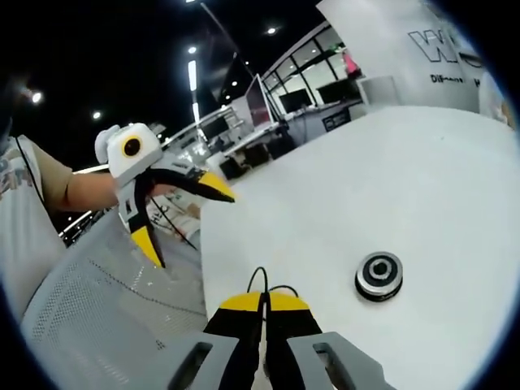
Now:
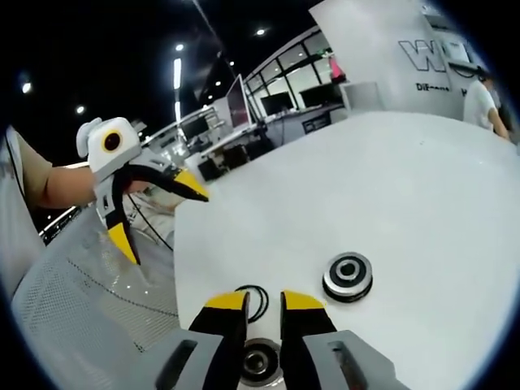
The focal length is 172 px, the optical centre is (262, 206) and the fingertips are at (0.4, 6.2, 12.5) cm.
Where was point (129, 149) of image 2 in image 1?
[150, 153]
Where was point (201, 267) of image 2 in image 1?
[230, 267]
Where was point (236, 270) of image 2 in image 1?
[267, 269]
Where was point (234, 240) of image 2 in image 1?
[263, 239]
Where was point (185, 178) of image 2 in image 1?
[209, 179]
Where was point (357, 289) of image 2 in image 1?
[388, 288]
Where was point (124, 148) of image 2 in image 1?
[145, 153]
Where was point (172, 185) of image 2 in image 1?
[197, 187]
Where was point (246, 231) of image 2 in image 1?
[275, 231]
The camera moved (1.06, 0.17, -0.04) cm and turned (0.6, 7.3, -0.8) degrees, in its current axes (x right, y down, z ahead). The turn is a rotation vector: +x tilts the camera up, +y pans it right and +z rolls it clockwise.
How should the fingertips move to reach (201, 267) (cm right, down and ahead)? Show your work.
In image 1: (230, 267)
Lens distortion: small
With the camera's turn undone = (230, 267) rotated by (-0.6, -7.3, 0.8) degrees = (206, 270)
Disparity in x = 206 − 201 = 5 px, too small to triangulate
Depth by eye ≈ 22.1 cm
Right of the camera ≈ -8.6 cm
Down from the camera ≈ 8.6 cm
From the fingertips = (right, down, depth) − fingertips = (-8.6, 8.6, 22.1) − (0.4, 6.2, 12.5) = (-9.0, 2.4, 9.6) cm
Would the fingertips close on that exact spot? no
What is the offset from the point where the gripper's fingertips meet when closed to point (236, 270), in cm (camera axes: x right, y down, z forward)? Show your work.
In image 1: (267, 269)
Lens distortion: small
With the camera's turn undone = (267, 269) rotated by (-0.6, -7.3, 0.8) degrees = (244, 271)
Disparity in x = 244 − 236 = 8 px, too small to triangulate
Depth by eye ≈ 19.5 cm
Right of the camera ≈ -3.1 cm
Down from the camera ≈ 7.6 cm
From the fingertips = (right, down, depth) − fingertips = (-3.1, 7.6, 19.5) − (0.4, 6.2, 12.5) = (-3.5, 1.4, 7.0) cm
Would the fingertips close on that exact spot? no
